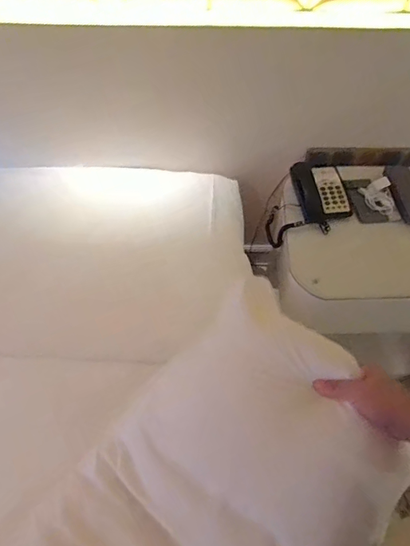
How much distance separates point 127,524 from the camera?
0.545m

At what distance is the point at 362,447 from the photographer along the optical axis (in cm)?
50.6

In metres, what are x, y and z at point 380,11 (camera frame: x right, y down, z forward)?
(0.535, -0.798, 1.261)

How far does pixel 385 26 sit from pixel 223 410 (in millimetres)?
1301

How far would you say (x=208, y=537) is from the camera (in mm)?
519

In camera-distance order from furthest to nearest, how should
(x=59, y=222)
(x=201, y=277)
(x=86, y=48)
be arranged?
(x=86, y=48) > (x=59, y=222) > (x=201, y=277)

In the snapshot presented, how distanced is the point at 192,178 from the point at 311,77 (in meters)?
0.630

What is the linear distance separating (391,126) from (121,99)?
1163 millimetres

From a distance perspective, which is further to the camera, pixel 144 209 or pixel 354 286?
pixel 354 286

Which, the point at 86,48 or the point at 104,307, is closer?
the point at 104,307

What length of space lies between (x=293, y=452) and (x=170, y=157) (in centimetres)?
168.0

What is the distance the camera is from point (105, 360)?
3.406ft

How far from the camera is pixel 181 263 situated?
1190 millimetres

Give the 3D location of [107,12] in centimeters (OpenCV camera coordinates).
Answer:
(-27.8, -74.4, 118.1)

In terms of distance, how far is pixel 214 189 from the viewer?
4.435 ft

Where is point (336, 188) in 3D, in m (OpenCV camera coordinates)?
(0.406, -0.261, 1.280)

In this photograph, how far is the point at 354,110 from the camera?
1.572m

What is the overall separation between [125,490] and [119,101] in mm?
1702

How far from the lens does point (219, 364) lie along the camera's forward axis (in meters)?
0.625

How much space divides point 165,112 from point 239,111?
33.9 cm

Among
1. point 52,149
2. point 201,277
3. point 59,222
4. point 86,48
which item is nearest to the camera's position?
point 201,277

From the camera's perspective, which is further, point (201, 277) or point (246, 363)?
point (201, 277)

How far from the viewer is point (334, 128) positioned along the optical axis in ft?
5.411
